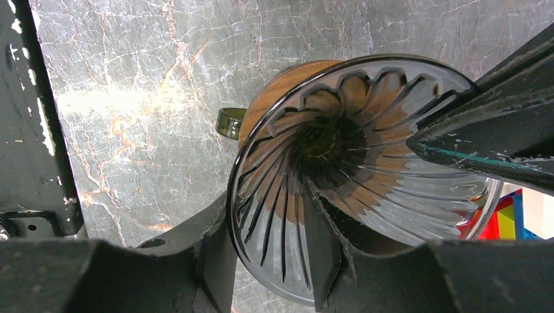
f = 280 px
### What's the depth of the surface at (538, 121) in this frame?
The surface at (538, 121) sits about 3.1 inches away.

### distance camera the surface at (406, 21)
It's roughly 9.2 inches from the lens.

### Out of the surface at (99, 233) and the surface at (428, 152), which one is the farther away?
It's the surface at (99, 233).

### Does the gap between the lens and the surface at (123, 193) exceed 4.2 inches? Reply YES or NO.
YES

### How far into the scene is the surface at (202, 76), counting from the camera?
Maybe 8.9 inches.

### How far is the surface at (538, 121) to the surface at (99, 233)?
Roughly 12.2 inches.

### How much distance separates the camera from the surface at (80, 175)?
Looks like 9.4 inches.

